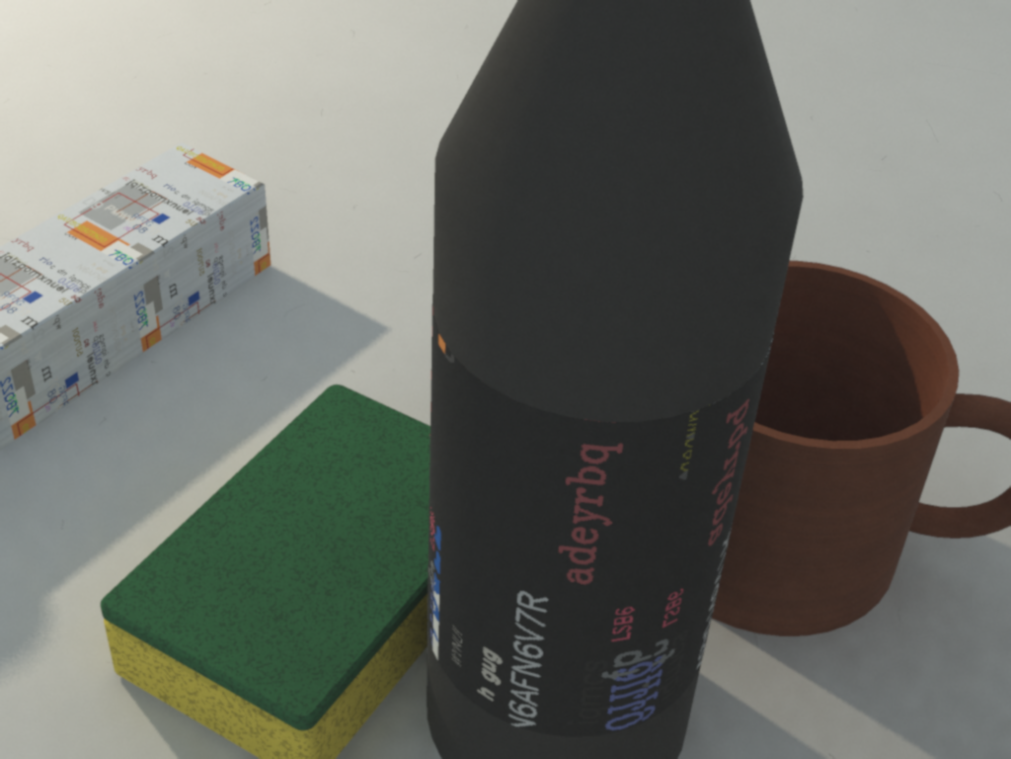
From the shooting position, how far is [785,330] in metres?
0.472

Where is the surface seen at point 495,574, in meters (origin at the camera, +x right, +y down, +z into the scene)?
(-0.002, 0.045, 0.339)

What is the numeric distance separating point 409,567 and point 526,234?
0.555ft

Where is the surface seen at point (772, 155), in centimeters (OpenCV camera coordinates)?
(5.1, -4.3, 28.1)

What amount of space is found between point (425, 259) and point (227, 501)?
17.5cm

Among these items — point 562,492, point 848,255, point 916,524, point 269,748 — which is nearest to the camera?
point 562,492

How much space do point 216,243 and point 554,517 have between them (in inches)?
10.34

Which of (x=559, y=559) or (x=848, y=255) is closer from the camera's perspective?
(x=559, y=559)

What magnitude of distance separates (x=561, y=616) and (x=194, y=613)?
0.390 ft

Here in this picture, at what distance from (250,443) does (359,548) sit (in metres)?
0.092

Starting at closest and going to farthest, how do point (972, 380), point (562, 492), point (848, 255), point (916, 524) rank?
point (562, 492), point (916, 524), point (972, 380), point (848, 255)

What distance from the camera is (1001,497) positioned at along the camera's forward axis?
449 millimetres

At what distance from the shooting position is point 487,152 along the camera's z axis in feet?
0.918

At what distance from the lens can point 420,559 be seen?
16.65 inches

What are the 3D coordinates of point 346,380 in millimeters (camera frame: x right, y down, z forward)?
(-57, 1, 526)

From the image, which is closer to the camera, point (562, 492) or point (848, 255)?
point (562, 492)

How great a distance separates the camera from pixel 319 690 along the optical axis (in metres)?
0.388

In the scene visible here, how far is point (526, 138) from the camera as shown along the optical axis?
272 millimetres

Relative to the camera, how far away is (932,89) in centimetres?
69.9

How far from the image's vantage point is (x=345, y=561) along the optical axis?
0.421m

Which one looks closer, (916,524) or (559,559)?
(559,559)

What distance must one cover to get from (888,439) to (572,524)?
121 mm

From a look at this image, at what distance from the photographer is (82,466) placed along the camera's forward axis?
0.489 meters
